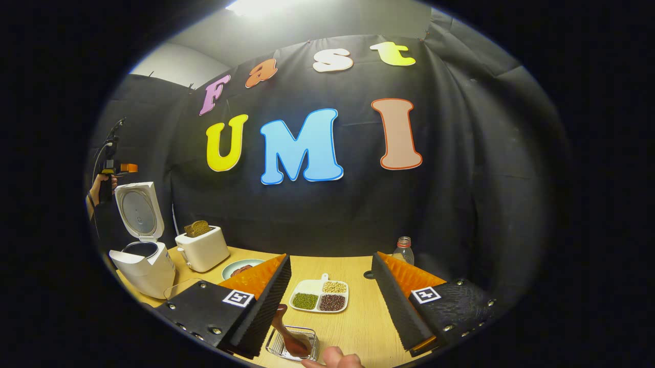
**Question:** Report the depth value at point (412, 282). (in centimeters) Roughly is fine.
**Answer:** 8

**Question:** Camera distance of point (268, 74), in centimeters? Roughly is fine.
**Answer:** 62

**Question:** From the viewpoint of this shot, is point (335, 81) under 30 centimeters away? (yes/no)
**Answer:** No

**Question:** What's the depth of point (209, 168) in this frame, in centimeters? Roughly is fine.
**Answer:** 70

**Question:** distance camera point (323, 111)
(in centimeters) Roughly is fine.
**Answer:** 56

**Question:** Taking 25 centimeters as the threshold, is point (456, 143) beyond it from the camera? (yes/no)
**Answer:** Yes

